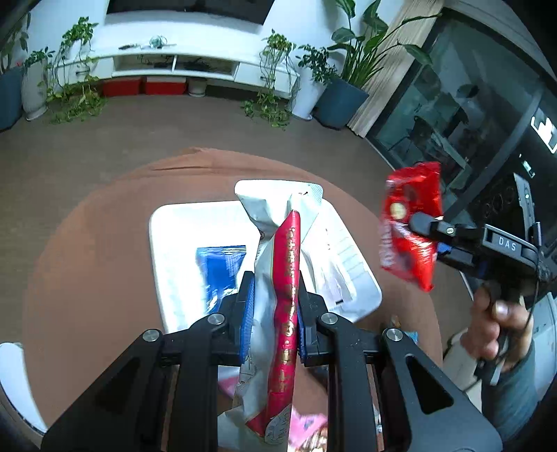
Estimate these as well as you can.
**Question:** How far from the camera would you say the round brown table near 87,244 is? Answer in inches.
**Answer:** Roughly 8.5 in

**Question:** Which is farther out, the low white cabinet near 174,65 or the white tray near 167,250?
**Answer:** The low white cabinet

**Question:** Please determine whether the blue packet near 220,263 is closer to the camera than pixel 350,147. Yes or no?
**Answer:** Yes

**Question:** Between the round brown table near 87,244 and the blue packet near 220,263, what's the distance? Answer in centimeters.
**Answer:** Roughly 19.4 cm

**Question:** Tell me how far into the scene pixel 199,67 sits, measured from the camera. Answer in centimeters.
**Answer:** Roughly 137.3 cm

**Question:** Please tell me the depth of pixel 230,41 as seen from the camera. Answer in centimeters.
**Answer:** Roughly 131.9 cm

